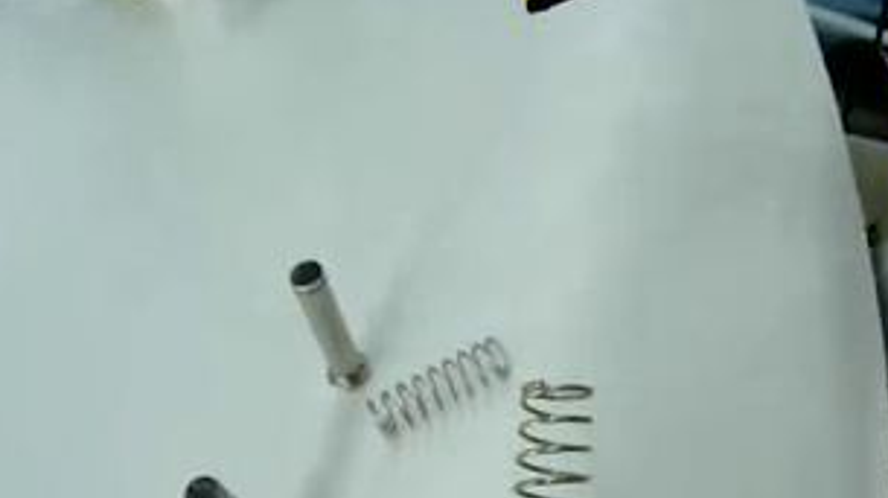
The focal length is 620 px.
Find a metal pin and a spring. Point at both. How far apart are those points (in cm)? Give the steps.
Metal pin: pixel (345, 359), depth ≈ 21.3 cm
Spring: pixel (461, 377), depth ≈ 22.6 cm
Difference across the image ≈ 4.2 cm
Depth difference = 22.6 - 21.3 = 1.3 cm
Distance = √(difference across the image² + depth difference²) = √(4.2² + 1.3²) = 4.4 cm
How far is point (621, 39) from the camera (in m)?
0.386
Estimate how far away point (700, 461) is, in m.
0.205
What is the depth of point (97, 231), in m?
0.276
